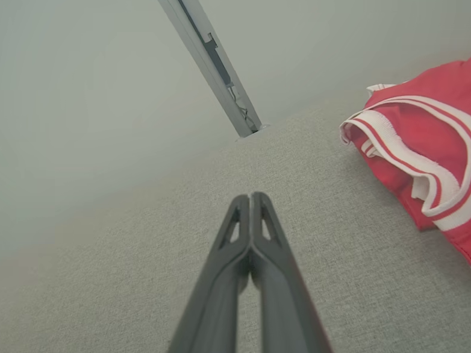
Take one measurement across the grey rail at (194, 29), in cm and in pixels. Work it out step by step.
Actual size ≈ 7.8 cm
Opposite edges: (180, 38), (209, 21)
Apparent size = √((209 − 180)² + (38 − 21)²) = 34 px
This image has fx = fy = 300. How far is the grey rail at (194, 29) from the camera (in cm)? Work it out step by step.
Distance from the camera = focal length × actual size / apparent size = 300 × 7.8 / 34 = 68.8 cm
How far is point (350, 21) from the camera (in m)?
0.674
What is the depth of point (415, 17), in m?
0.673
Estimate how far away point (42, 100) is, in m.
0.736
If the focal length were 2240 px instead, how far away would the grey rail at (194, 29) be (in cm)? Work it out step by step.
Distance from the camera = focal length × actual size / apparent size = 2240 × 7.8 / 34 = 513.9 cm
